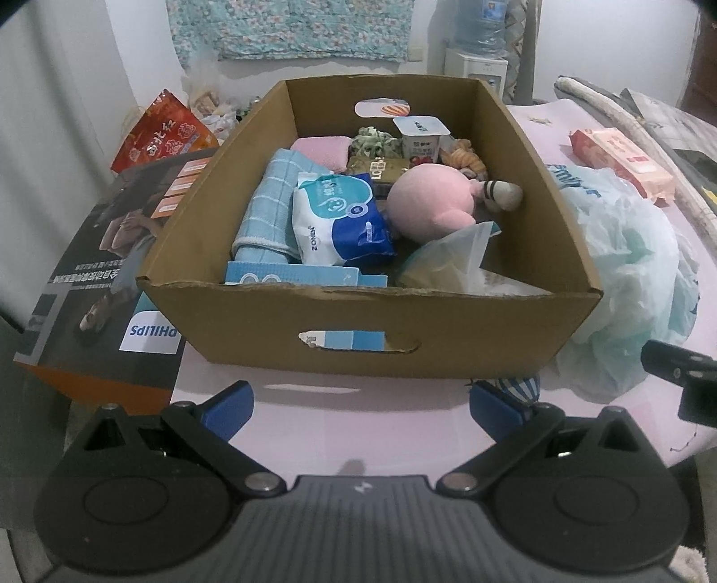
Range to pixel (x=420, y=187) (inches)? Round it. Answer in JSON.
Answer:
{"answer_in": 11}
What's the distance from my viewpoint to pixel (x=365, y=158) (inches)? Round it. Answer in JSON.
Answer:
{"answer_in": 15}
Pixel (x=196, y=123) — depth (inches)? Round it. Answer in JSON.
Answer:
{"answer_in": 47}
Is pixel (x=103, y=222) further away from the camera than pixel (x=599, y=208)? Answer in JSON.
Answer:
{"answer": true}
What is the depth value of pixel (x=444, y=357) (inches)? Round it. Answer in JSON.
Answer:
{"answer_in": 9}
What's the distance from my viewpoint to pixel (x=385, y=59) (inches)? Round it. Answer in JSON.
Answer:
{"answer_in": 57}
Find the real distance, not the image one, between pixel (x=599, y=208) and pixel (x=365, y=158). (Unit: inches) Round it. Answer in JSON.
Answer:
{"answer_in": 11}
